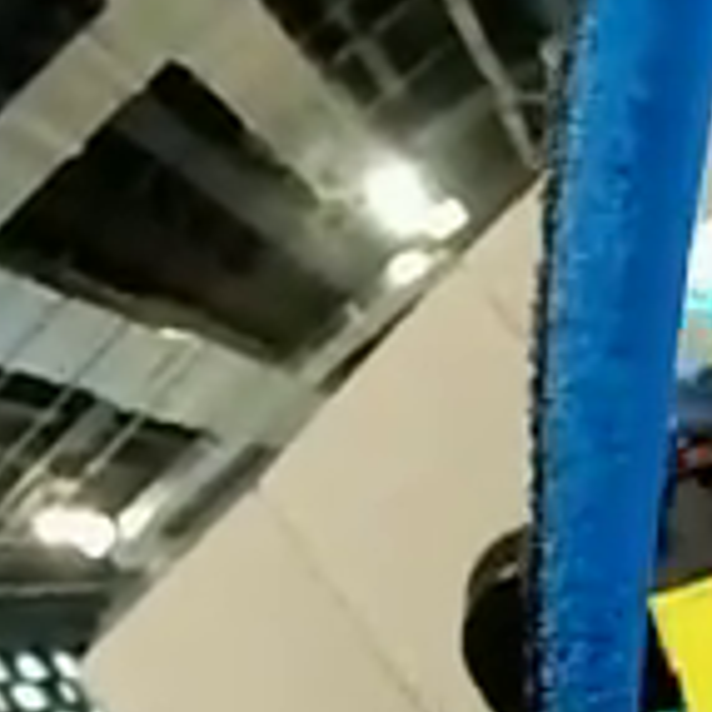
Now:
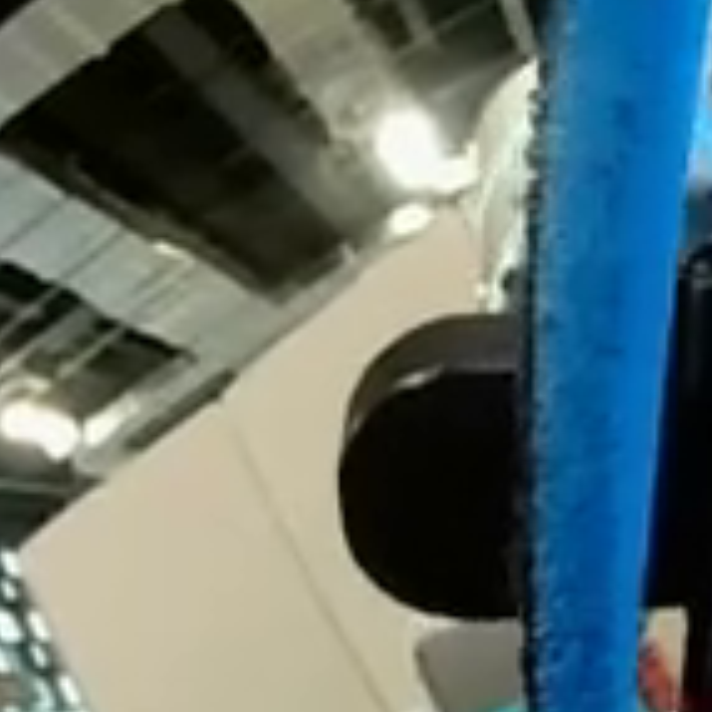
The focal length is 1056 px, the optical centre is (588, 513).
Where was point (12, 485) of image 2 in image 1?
[56, 589]
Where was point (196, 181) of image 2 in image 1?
[191, 263]
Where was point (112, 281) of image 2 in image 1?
[123, 374]
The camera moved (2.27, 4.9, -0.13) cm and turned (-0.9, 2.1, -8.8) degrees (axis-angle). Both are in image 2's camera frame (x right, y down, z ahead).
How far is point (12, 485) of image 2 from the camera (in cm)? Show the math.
Match in image 1: (56, 589)
Lens distortion: too large to triangulate
Estimated depth ~ 757.2 cm
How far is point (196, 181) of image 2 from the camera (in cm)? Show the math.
Match in image 1: (191, 263)
Lens distortion: too large to triangulate
Estimated depth ~ 683.7 cm
